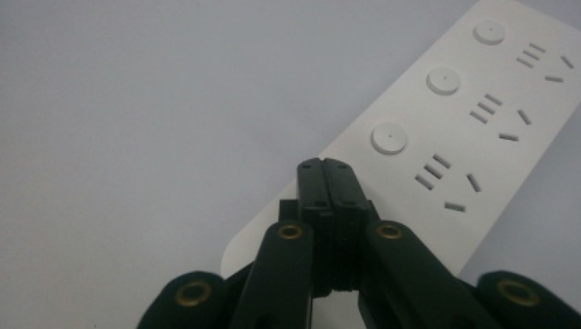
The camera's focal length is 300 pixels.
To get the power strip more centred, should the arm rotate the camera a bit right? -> Yes
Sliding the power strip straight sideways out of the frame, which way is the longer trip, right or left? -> Left
